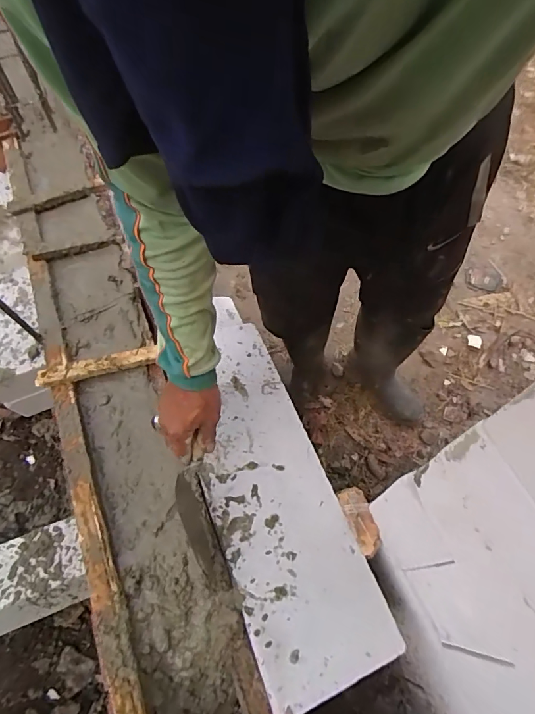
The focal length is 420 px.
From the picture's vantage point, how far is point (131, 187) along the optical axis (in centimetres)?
36.1

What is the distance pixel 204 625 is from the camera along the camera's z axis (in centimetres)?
57.5

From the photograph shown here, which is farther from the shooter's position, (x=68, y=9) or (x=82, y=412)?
(x=82, y=412)

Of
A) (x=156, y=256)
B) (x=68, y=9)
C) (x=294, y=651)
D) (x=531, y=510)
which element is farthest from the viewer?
(x=294, y=651)

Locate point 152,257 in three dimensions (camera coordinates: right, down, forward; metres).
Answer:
(-0.122, -0.106, 0.438)

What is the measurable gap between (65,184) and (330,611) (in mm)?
985

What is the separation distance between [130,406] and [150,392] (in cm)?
4.1

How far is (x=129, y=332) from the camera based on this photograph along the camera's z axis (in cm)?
78.1

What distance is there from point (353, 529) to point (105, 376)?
491 millimetres

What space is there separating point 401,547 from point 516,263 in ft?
3.83

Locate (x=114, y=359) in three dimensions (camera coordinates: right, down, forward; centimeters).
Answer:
(-26.9, 0.4, 72.4)

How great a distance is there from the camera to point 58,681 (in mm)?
774

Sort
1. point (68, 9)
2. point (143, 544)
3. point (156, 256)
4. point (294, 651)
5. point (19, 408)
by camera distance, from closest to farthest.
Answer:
1. point (68, 9)
2. point (156, 256)
3. point (294, 651)
4. point (143, 544)
5. point (19, 408)

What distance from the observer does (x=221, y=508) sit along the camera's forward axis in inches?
25.24

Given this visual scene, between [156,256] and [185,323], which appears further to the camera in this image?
[185,323]

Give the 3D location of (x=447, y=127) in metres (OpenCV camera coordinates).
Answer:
(0.158, -0.203, 0.365)

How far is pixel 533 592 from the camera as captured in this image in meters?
0.35

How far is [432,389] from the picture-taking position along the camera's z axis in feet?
3.95

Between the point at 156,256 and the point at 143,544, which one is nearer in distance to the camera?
the point at 156,256

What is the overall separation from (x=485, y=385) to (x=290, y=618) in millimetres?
917

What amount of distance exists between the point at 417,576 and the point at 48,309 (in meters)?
0.76

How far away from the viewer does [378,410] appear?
3.833 ft

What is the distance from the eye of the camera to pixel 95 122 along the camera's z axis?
0.23 metres
